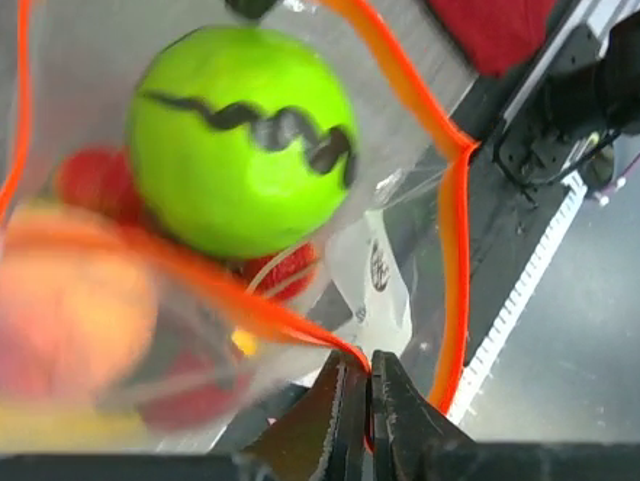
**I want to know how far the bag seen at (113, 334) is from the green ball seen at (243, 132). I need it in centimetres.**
8.0 cm

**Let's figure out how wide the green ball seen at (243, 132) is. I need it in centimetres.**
7.7 cm

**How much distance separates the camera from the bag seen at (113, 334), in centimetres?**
18.9 cm

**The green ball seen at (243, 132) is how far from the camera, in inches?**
6.8 in

